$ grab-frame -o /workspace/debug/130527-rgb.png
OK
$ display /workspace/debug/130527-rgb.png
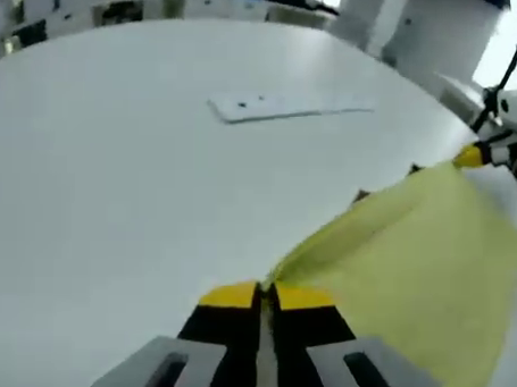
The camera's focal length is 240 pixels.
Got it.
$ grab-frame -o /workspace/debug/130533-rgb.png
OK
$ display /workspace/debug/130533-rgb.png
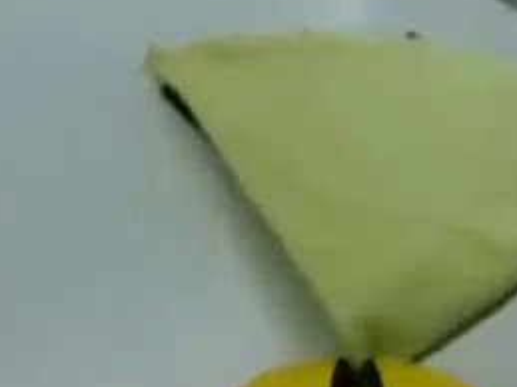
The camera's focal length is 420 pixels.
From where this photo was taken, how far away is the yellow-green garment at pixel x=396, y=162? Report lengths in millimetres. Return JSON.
{"value_mm": 189}

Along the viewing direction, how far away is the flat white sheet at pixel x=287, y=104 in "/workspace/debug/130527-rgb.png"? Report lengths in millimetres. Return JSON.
{"value_mm": 294}

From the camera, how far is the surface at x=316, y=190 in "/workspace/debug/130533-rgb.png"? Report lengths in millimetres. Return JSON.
{"value_mm": 164}

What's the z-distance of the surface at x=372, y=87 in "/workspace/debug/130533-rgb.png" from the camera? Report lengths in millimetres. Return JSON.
{"value_mm": 247}

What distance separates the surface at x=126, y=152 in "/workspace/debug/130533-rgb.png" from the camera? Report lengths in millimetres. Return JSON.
{"value_mm": 178}

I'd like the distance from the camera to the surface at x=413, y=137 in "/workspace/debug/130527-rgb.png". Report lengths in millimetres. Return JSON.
{"value_mm": 331}

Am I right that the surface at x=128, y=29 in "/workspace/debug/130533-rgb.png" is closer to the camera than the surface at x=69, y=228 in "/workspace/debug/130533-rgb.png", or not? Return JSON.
{"value": false}

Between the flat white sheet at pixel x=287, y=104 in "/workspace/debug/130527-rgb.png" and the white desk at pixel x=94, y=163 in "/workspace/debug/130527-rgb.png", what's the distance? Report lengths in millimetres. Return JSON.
{"value_mm": 235}

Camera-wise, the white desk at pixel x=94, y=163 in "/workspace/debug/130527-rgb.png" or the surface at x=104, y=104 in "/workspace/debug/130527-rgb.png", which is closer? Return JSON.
{"value": "white desk at pixel x=94, y=163 in \"/workspace/debug/130527-rgb.png\""}

